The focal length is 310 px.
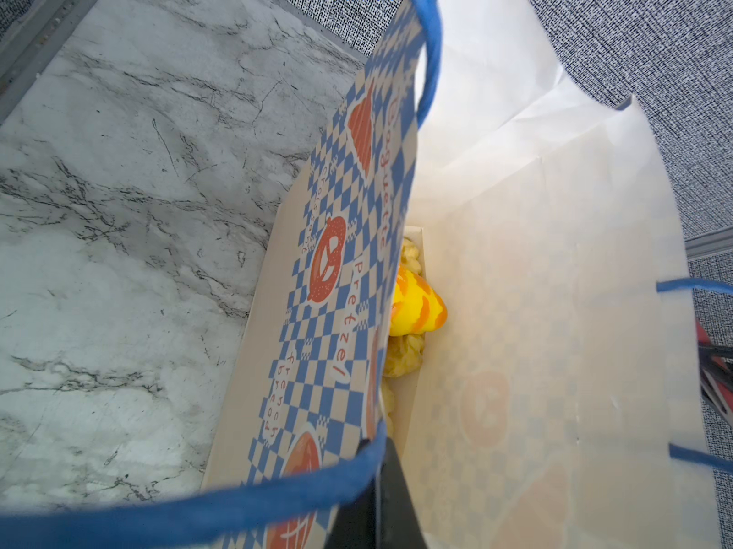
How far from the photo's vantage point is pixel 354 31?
47.8 cm

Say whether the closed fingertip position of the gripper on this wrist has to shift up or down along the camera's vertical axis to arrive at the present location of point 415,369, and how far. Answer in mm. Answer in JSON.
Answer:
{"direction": "down", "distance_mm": 31}

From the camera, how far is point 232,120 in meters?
0.344

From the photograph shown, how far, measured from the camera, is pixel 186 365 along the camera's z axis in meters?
0.271

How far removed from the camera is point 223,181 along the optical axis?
0.324 m

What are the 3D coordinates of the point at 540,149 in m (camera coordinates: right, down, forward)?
(0.113, -0.076, 0.201)

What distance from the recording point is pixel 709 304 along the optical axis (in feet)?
1.881

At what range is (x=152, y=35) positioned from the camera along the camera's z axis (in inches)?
12.78

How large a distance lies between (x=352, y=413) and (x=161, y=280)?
25.8 centimetres

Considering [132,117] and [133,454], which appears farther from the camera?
[132,117]

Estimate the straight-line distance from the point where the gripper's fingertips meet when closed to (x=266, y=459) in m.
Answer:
0.082

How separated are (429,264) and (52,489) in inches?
13.40

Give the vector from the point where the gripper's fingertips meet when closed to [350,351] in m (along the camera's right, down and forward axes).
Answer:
(-0.005, -0.027, 0.012)

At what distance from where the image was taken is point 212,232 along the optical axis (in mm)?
307

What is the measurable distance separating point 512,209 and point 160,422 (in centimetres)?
32.8

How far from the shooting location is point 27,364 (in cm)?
22.7

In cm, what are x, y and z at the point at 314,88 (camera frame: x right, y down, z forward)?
(-6.8, -22.9, 40.8)

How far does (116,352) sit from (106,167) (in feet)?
0.506

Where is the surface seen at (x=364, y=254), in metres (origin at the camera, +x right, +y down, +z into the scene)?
(0.000, -0.007, 0.113)

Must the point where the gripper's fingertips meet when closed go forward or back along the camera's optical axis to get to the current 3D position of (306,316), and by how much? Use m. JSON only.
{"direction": "forward", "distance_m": 0.059}

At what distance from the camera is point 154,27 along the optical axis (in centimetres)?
32.7

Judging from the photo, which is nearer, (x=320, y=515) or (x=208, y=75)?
(x=320, y=515)

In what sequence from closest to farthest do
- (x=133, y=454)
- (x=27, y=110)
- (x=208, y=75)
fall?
(x=133, y=454), (x=27, y=110), (x=208, y=75)

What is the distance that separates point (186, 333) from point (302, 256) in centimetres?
16.6

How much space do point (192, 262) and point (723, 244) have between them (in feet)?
3.282

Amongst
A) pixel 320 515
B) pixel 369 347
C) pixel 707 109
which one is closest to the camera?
pixel 320 515

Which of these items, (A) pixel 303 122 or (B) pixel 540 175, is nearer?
(B) pixel 540 175
